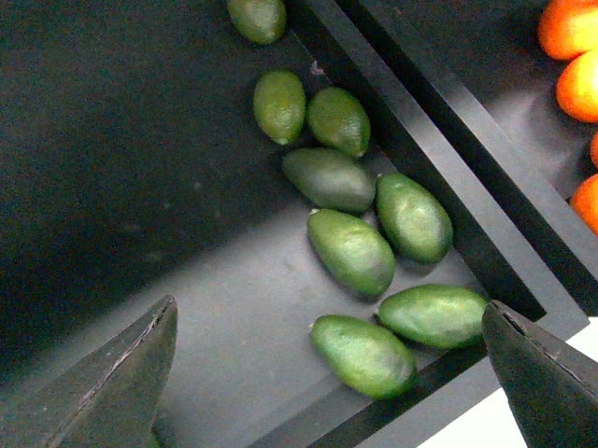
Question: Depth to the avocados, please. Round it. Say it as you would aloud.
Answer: Thirty-three centimetres.

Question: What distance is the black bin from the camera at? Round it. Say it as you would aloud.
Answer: Forty-two centimetres.

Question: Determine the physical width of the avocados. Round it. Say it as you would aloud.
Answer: Six centimetres.

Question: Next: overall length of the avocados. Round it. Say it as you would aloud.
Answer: Ten centimetres.

